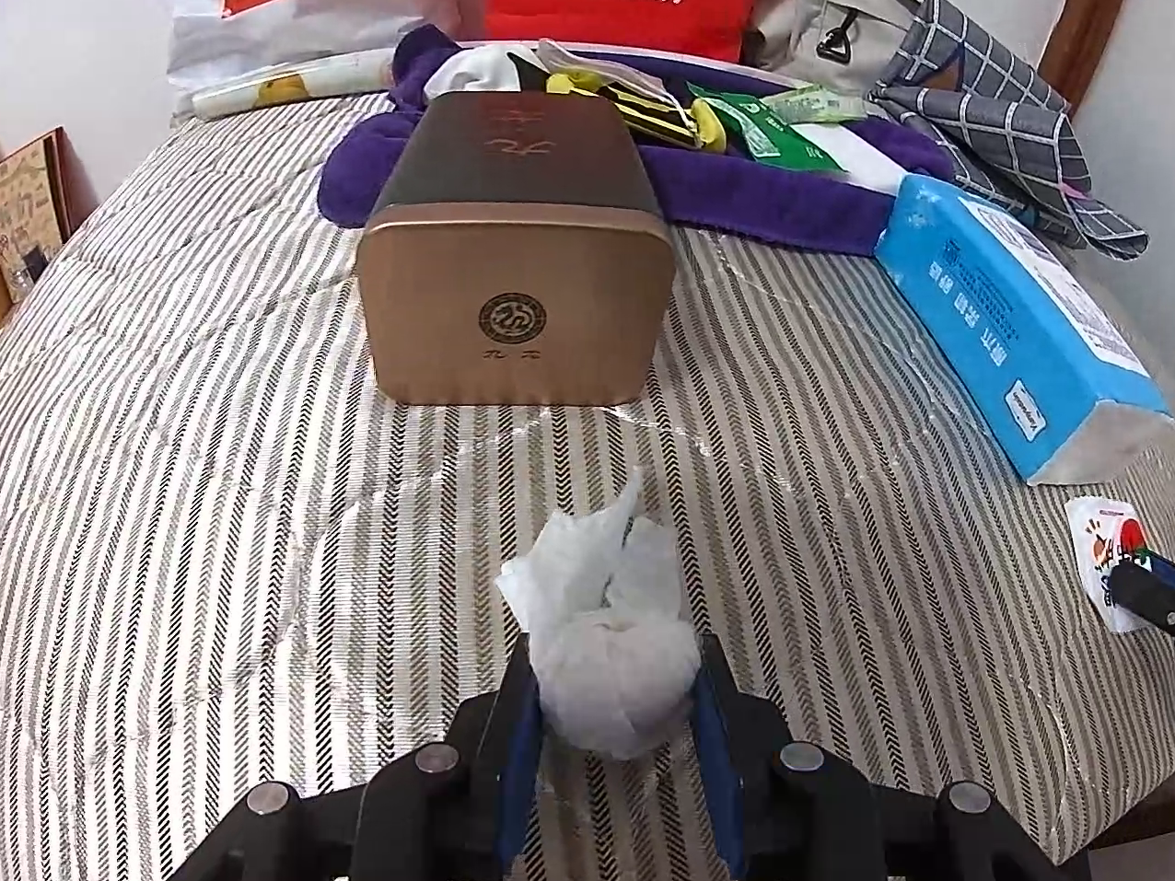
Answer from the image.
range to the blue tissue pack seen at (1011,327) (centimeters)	18.2
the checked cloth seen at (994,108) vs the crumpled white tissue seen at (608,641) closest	crumpled white tissue
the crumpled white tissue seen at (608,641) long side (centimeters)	5.4
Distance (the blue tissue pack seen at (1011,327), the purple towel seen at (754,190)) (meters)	0.131
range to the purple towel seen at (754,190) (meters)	0.229
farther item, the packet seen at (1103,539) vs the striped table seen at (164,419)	packet
